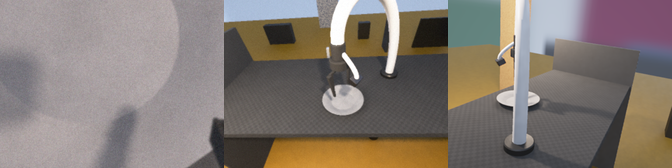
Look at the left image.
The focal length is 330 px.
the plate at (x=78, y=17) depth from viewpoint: 168mm
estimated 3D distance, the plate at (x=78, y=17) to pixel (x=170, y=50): 52mm
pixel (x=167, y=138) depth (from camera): 193mm
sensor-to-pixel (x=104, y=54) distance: 178mm
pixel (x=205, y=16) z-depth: 160mm
